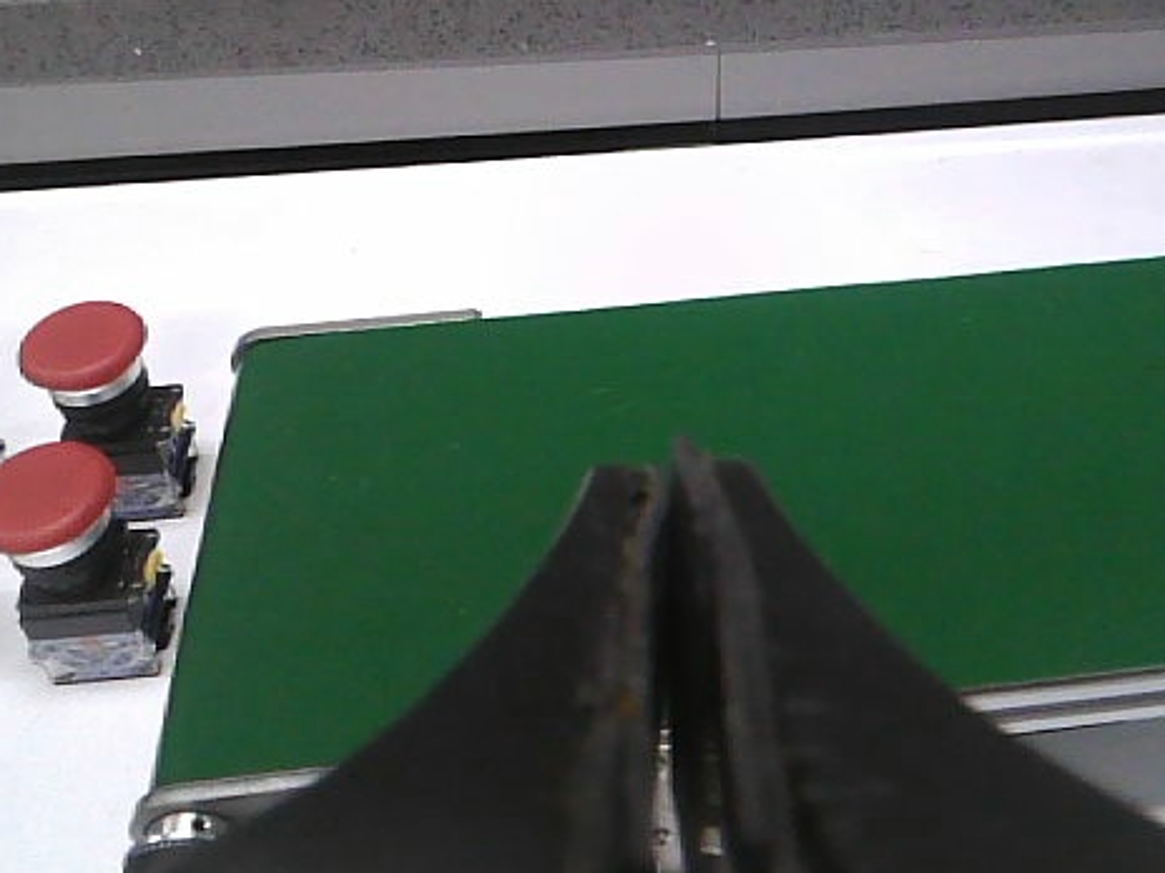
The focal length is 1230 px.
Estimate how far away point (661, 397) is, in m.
0.376
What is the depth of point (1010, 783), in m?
0.064
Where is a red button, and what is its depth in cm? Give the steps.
Position in the image: (84, 347)
Edge pixels: (21, 346), (141, 346)
Span in the image = 141 - 21 = 120 px
Actual span ≈ 3.7 cm
Depth = focal length * actual span / span in the image = 1230 * 3.7 / 120 = 37.9 cm
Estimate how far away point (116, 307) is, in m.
0.402
